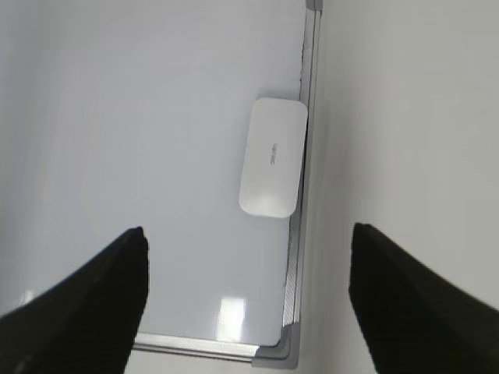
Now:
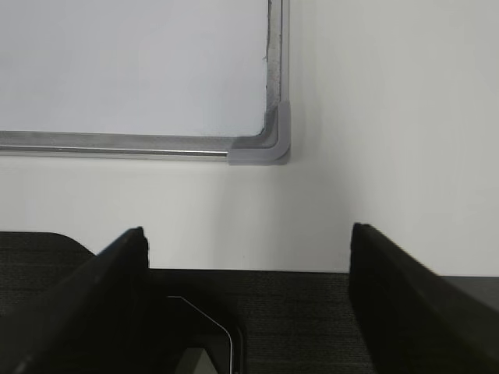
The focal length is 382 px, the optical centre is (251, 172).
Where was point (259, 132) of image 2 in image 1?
[276, 343]
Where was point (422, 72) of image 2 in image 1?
hidden
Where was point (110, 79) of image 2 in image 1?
[168, 290]
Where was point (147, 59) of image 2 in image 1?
[196, 275]
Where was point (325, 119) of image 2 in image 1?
[327, 334]
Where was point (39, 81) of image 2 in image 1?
hidden
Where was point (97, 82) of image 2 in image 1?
[158, 292]
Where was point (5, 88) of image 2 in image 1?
hidden
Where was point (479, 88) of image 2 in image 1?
hidden
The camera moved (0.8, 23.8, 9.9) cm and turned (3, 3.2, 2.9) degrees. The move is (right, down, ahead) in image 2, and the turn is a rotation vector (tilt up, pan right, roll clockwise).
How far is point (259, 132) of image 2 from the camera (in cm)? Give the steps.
In image 1: (276, 343)
Lens distortion: small
With the camera's turn undone = (276, 343) rotated by (-3, -3.2, -2.9) degrees = (264, 366)
Parallax in y = 366 - 132 = 234 px
Pixels from centre = 366 - 172 = 194 px
Depth = (focal length * move down - pixels from centre * move ahead) / parallax = (382 * 23.8 - 194 * 9.9) / 234 = (9091.6 - 1920.6) / 234 = 7171 / 234 = 30.6 cm
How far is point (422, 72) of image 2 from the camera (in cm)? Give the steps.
In image 1: hidden, so can't triangulate
Estimated depth: about 32.2 cm
